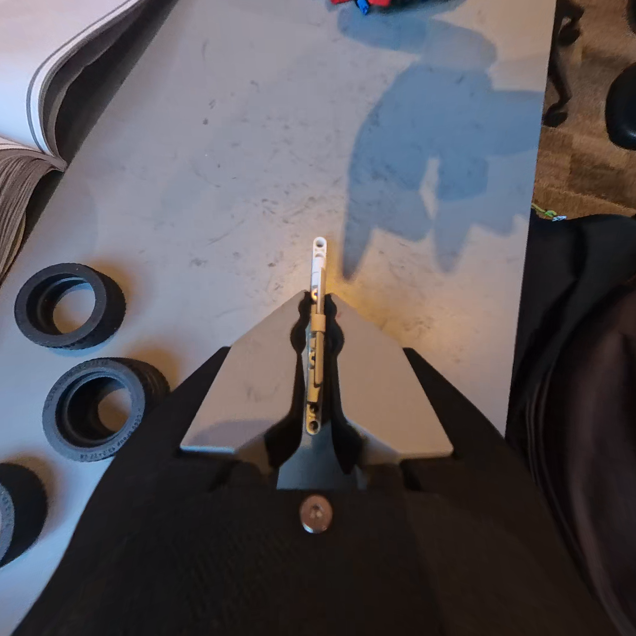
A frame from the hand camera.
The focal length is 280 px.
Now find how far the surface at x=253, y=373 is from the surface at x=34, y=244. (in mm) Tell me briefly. Just about 163 mm.
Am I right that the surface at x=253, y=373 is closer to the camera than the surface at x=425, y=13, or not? yes
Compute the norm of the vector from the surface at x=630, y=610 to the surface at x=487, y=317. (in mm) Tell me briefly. Looks like 204 mm.
